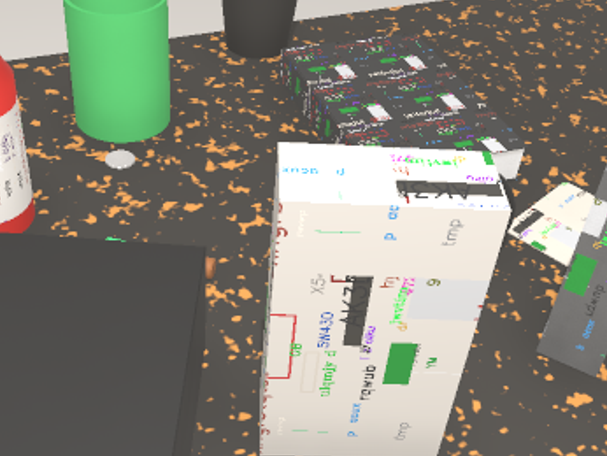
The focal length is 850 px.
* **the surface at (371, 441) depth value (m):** 0.431
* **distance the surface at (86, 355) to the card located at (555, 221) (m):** 0.364
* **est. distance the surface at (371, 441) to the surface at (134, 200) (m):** 0.254
